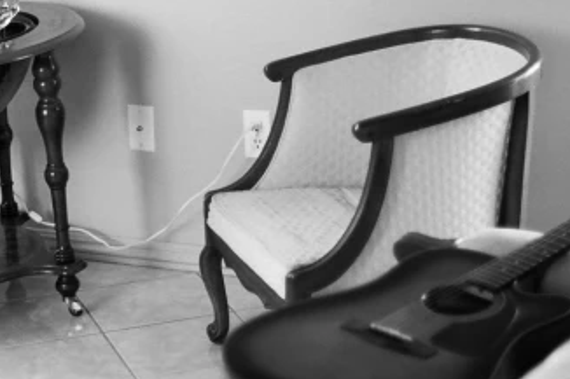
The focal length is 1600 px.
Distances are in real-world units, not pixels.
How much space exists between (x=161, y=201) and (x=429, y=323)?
2.18 meters

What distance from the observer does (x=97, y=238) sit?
172 inches

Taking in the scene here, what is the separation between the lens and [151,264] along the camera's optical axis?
170 inches

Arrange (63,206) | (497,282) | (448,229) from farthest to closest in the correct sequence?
1. (63,206)
2. (448,229)
3. (497,282)

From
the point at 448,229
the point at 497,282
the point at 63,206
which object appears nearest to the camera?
the point at 497,282

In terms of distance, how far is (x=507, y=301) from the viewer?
7.32 feet

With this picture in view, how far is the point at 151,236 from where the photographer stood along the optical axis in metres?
4.29

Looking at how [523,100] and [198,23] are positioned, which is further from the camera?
[198,23]

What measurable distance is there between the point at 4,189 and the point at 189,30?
68 cm

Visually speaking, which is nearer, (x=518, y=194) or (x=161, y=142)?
(x=518, y=194)

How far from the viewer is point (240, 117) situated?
13.5 feet

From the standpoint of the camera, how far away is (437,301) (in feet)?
7.26

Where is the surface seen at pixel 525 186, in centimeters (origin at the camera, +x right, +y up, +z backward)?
(50, 1, -342)

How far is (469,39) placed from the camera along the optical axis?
3.66 metres

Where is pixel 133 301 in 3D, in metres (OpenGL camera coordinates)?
(-0.38, -0.28, -4.08)

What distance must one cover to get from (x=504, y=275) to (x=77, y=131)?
2.22 metres

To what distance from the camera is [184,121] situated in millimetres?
4169

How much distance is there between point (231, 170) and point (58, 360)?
2.37 feet

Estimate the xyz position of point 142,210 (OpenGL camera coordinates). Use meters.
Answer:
(-0.38, -0.06, -4.29)

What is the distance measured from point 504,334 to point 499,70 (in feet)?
5.02

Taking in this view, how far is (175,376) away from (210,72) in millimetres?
858

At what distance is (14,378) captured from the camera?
3.65 m
